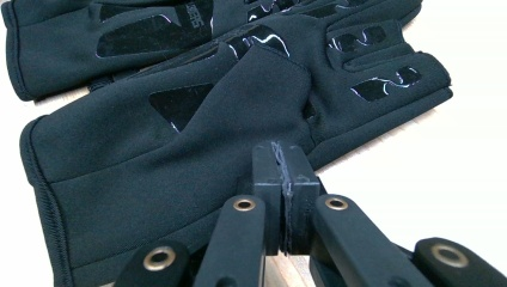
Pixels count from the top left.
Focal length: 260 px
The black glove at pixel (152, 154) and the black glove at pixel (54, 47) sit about 101 mm from each other.
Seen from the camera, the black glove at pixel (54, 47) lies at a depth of 156 mm.
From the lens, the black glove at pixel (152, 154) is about 124 mm away.
